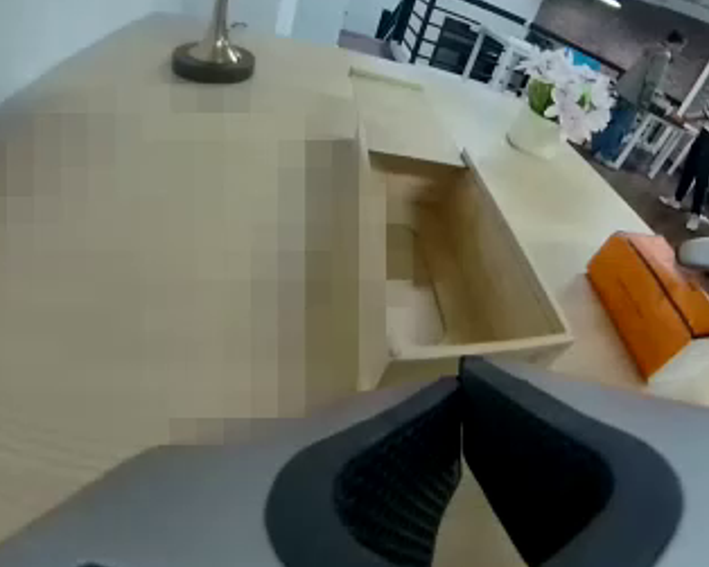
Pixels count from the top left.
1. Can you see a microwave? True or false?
False
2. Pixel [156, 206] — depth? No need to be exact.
291 millimeters
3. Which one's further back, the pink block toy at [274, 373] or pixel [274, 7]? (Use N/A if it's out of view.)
N/A
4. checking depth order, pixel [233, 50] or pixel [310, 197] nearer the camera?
Pixel [310, 197]
